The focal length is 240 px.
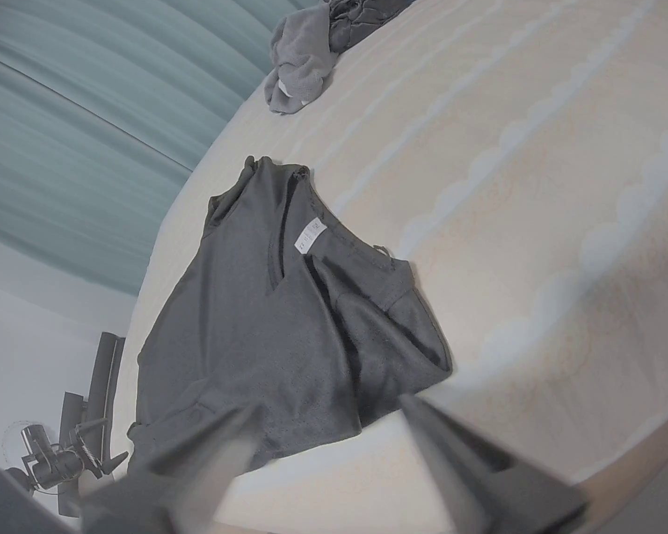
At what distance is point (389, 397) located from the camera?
0.106 m

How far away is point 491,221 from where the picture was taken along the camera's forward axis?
0.110m

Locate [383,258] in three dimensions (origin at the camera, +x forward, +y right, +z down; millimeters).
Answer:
(144, 30, -5)

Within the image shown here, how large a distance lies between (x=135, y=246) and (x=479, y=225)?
2.310 meters

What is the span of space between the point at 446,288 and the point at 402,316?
0.026 metres

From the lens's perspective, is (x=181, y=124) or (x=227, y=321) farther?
(x=181, y=124)

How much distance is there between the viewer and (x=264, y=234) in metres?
0.251

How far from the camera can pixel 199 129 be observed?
1.232m

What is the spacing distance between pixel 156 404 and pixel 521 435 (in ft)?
1.481

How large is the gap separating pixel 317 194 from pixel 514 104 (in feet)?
0.576

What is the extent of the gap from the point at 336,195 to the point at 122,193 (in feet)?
6.245

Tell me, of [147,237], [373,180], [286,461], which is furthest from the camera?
[147,237]

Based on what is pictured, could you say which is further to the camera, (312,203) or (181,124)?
(181,124)

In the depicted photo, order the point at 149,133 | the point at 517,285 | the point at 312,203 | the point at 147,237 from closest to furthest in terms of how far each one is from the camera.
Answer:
the point at 517,285 < the point at 312,203 < the point at 149,133 < the point at 147,237

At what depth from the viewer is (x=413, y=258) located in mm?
133

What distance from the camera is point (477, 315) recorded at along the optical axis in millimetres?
98

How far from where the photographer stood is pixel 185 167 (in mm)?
1373

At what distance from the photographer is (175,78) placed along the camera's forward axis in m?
0.979

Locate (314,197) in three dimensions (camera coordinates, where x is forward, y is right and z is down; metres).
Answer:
(0.220, -0.018, -0.065)

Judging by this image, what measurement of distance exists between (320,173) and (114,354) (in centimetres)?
247.3

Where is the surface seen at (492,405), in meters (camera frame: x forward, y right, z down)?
(0.078, 0.064, 0.055)

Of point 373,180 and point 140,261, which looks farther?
point 140,261

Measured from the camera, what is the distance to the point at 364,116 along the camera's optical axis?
0.229 metres
